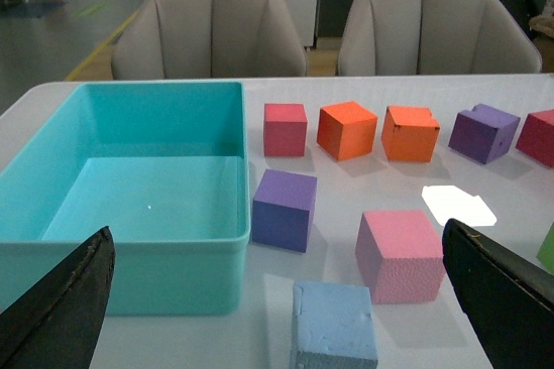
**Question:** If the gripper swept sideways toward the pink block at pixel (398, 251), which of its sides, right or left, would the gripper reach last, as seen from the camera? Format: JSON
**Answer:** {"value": "right"}

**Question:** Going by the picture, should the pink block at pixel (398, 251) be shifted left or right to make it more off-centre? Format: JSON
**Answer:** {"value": "right"}

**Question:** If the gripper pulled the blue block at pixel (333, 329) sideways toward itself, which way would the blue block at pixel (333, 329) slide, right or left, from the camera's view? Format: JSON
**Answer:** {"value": "left"}

